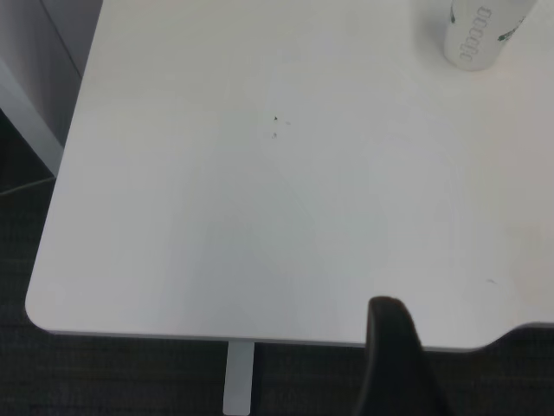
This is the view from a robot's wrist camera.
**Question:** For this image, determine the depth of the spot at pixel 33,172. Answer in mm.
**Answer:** 1444

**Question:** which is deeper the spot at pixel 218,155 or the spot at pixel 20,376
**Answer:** spot at pixel 20,376

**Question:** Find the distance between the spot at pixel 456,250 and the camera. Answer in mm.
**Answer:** 511

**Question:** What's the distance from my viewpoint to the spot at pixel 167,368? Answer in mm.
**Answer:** 1204

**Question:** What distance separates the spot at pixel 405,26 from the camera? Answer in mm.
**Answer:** 629

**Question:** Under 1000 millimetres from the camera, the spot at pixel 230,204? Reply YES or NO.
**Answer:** YES

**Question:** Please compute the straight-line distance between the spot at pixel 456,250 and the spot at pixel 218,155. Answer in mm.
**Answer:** 259

